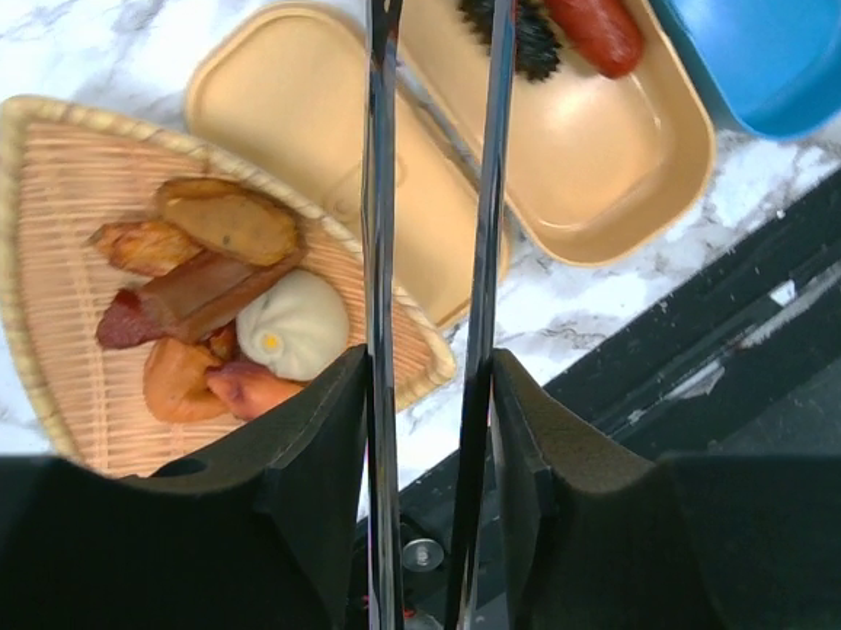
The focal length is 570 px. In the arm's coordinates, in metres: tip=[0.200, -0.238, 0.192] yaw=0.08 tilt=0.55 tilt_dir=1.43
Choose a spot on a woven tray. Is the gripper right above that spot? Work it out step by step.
Woven tray: at (77, 168)
Going straight down, the gripper lands at: (401, 219)
Gap right in the image ≈ -0.149 m
Gap up in the image ≈ 0.034 m
Image right, in the arm's axes = (cos(yaw), sin(yaw)) = (cos(0.08), sin(0.08)) = (0.997, 0.080)
Image up, in the arm's axes = (-sin(yaw), cos(yaw)) = (-0.080, 0.997)
Move = gap right × image right + gap up × image up = -0.149 × (0.997, 0.080) + 0.034 × (-0.080, 0.997) = (-0.151, 0.022) m
Target = tip + move = (0.200, -0.238) + (-0.151, 0.022) = (0.049, -0.216) m
Distance to move = √((-0.151)² + 0.022²) = 0.153 m
Lined up (within 0.02 m)? 0.153 ≥ 0.02, so no
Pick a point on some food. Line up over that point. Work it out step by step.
Food: at (582, 3)
Going straight down, the gripper lands at: (401, 219)
Gap right in the image ≈ 0.085 m
Gap up in the image ≈ 0.104 m
Image right, in the arm's axes = (cos(yaw), sin(yaw)) = (cos(0.08), sin(0.08)) = (0.997, 0.080)
Image up, in the arm's axes = (-sin(yaw), cos(yaw)) = (-0.080, 0.997)
Move = gap right × image right + gap up × image up = 0.085 × (0.997, 0.080) + 0.104 × (-0.080, 0.997) = (0.076, 0.110) m
Target = tip + move = (0.200, -0.238) + (0.076, 0.110) = (0.276, -0.128) m
Distance to move = √(0.076² + 0.110²) = 0.134 m
Already lined up (within 0.02 m)? 0.134 ≥ 0.02, so no
